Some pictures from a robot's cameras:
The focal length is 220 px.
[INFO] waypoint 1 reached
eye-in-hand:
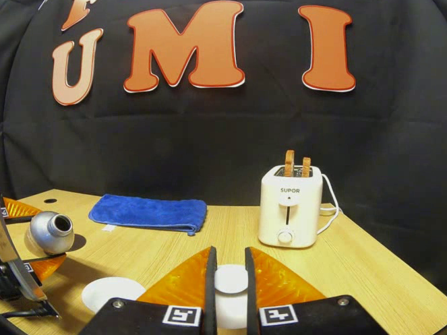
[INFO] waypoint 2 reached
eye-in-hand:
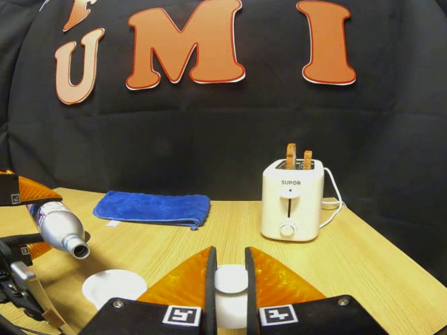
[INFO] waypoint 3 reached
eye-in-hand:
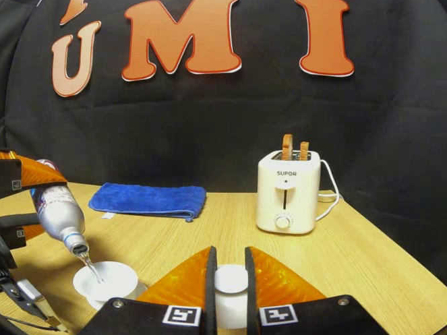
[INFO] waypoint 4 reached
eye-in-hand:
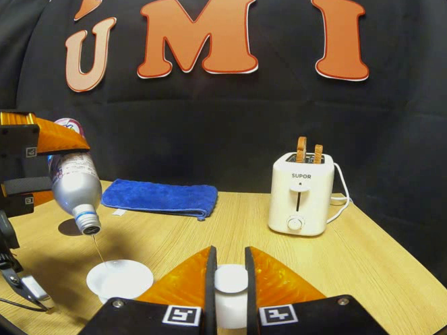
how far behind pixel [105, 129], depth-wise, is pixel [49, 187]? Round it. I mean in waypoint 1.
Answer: about 0.11 m
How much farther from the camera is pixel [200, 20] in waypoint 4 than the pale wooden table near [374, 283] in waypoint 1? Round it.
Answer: 0.25 m
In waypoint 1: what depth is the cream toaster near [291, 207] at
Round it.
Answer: about 0.40 m
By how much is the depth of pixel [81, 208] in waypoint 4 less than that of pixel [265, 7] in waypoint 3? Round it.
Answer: 0.23 m
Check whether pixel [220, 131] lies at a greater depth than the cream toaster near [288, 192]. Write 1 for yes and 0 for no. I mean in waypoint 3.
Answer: 1
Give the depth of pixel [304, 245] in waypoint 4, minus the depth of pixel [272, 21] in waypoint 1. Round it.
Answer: -0.08 m
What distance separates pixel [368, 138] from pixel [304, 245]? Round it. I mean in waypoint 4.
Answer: about 0.39 m
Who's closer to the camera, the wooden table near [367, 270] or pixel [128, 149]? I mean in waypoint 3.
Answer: the wooden table near [367, 270]
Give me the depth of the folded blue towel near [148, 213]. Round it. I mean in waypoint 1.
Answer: about 0.58 m
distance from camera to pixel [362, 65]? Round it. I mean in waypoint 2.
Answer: about 0.45 m
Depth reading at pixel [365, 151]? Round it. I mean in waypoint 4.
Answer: about 0.53 m
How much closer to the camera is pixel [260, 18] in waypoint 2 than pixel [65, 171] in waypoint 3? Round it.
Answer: 0.27 m
